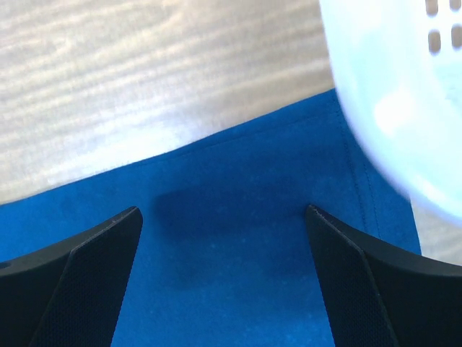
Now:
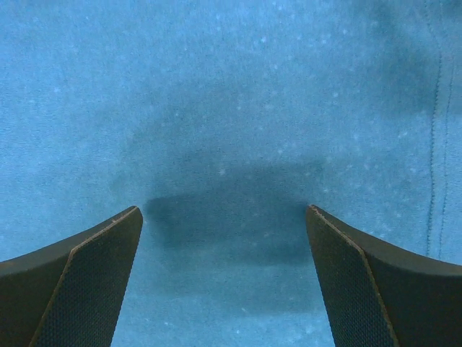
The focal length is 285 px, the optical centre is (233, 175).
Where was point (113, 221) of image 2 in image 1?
on the gripper
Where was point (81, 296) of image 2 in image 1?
on the gripper
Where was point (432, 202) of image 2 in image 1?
hidden
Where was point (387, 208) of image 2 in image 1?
hidden
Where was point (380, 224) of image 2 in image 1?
hidden
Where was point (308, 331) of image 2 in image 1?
out of view
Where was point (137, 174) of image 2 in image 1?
hidden
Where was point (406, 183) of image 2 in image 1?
hidden
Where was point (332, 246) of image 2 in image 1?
on the gripper
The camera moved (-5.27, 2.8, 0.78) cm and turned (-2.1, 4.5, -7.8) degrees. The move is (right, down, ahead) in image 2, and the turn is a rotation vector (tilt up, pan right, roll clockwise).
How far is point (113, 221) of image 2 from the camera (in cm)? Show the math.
In image 1: it moves with the camera, so can't triangulate
Depth: about 12.1 cm
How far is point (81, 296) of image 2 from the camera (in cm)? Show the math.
In image 1: it moves with the camera, so can't triangulate
Depth: about 9.1 cm
